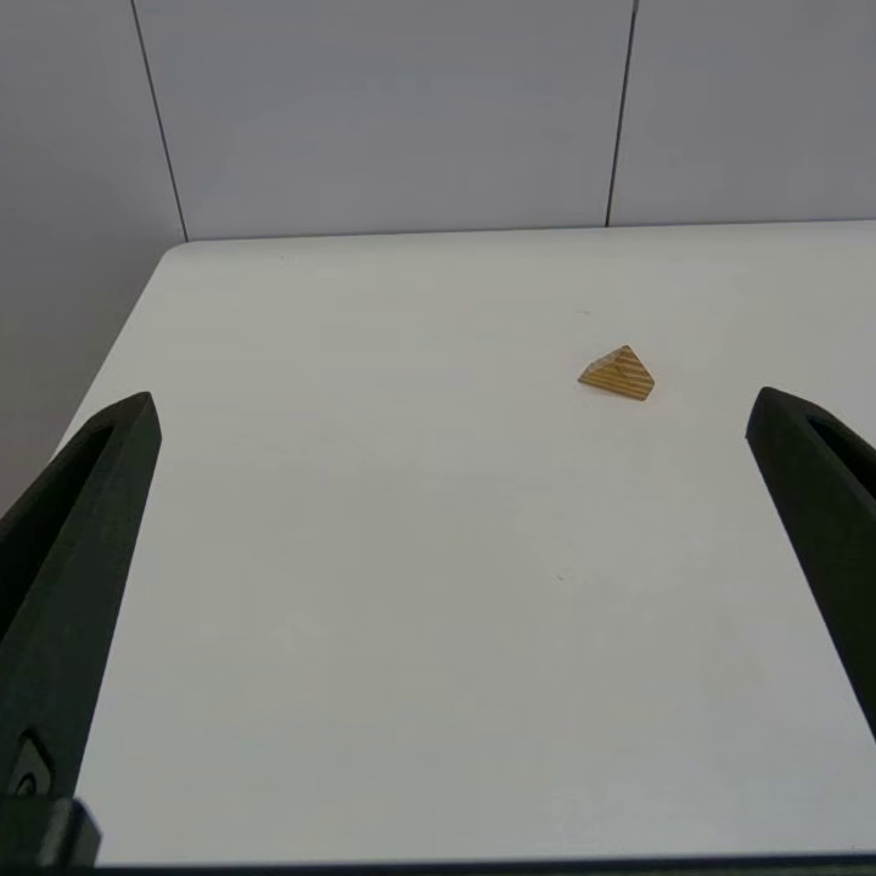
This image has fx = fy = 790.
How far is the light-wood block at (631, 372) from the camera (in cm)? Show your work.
Physical size ≈ 4.0 cm
Edge pixels: (596, 361), (653, 379)
Size in the image = √((653 − 596)² + (379 − 361)²) = 60 px
Depth = focal length × physical size / size in the image = 790 × 4.0 / 60 = 52.7 cm
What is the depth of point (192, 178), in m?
0.692
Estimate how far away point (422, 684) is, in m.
0.367
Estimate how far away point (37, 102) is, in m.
0.648
